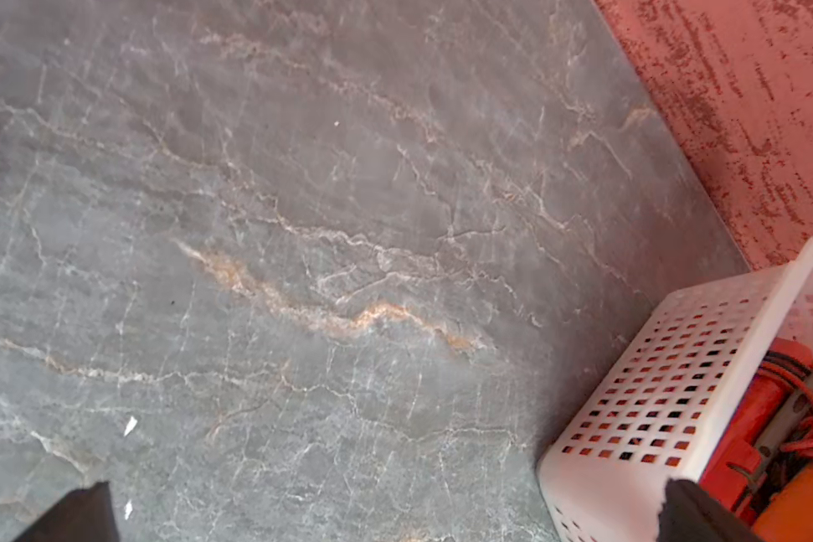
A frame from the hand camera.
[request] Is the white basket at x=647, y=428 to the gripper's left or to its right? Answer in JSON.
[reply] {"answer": "right"}
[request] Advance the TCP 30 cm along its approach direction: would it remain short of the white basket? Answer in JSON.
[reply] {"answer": false}
